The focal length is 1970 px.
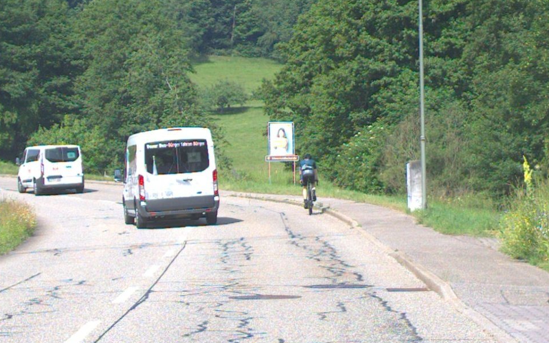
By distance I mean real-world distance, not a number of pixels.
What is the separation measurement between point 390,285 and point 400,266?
11.2ft

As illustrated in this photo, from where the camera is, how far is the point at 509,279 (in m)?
22.9

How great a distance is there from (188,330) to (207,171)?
3033 cm

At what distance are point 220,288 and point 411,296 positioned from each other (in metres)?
2.59

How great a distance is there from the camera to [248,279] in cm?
2460

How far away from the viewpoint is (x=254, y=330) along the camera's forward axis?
1739 centimetres

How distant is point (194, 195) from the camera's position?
47.5 metres

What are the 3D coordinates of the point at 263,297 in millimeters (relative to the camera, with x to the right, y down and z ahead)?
(-119, 1367, 21337)

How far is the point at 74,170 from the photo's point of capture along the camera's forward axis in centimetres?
7836

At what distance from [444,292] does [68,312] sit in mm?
4610

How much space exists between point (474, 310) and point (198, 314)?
2.75m

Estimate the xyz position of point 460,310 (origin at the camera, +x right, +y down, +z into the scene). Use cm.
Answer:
(186, 138, 1963)

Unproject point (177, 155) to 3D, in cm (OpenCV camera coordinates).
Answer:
(-233, -39, 4743)

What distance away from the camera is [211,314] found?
19323mm

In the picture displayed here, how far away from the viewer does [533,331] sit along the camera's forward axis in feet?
56.3

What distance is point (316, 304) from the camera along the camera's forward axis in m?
20.4

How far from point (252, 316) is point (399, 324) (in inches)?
59.2

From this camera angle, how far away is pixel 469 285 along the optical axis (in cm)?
2229
